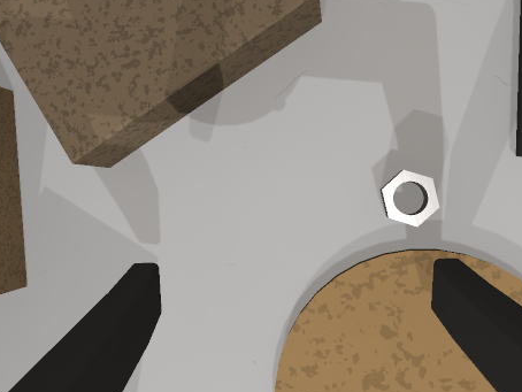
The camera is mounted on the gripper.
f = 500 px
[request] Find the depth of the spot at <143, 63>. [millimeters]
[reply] around 151mm
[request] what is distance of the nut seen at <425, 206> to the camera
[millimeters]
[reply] around 157mm
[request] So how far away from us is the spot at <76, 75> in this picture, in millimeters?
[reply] around 154mm
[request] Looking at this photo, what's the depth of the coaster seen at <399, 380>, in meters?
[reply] around 0.163m
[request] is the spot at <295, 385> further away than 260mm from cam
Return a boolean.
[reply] false
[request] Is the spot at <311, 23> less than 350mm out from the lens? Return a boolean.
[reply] true
